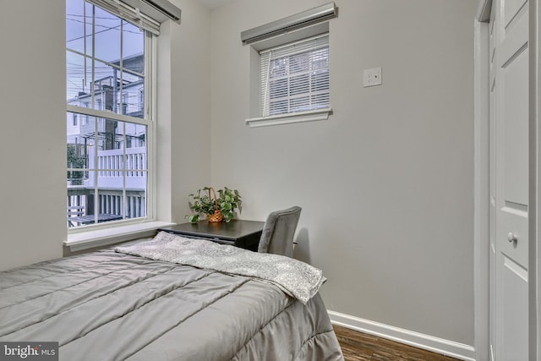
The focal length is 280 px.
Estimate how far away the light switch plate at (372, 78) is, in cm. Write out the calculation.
Opposite edges: (372, 68), (372, 86)
Real size ≈ 13.2 cm
Size in pixels = 86 − 68 = 18 px
Depth = focal length × real size ÷ size in pixels = 280 × 13.2 ÷ 18 = 205.3 cm
